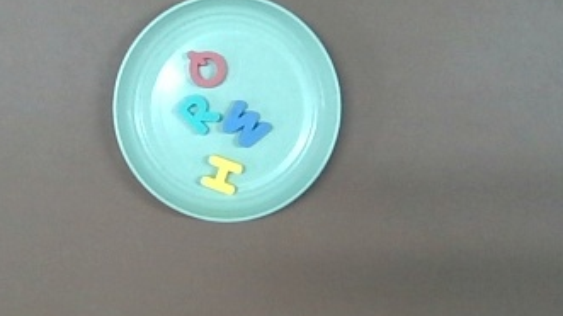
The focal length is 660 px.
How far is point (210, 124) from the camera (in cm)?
59.8
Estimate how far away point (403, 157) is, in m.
0.609
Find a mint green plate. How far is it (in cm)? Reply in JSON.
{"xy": [281, 73], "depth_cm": 59.4}
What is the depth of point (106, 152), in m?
0.606
